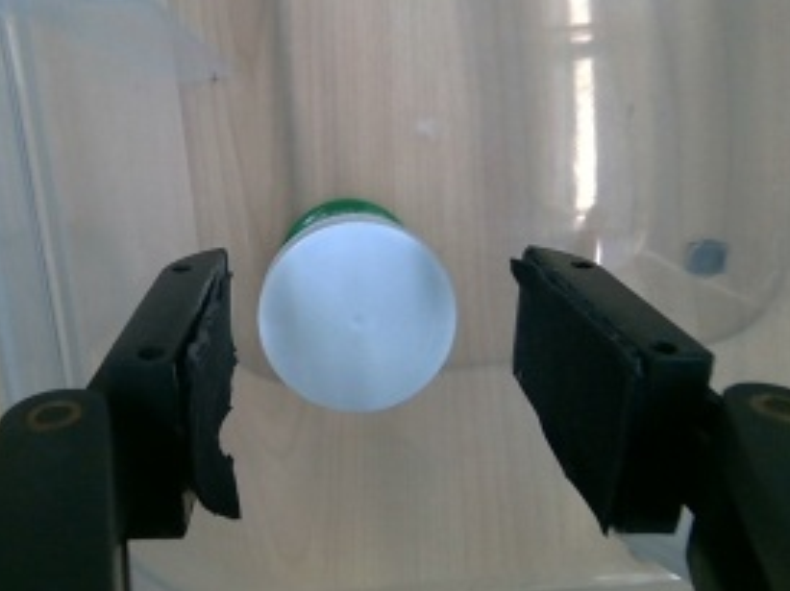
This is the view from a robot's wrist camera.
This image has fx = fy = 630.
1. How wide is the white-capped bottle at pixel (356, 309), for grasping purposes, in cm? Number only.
4.0
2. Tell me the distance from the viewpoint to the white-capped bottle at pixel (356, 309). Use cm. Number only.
12.5
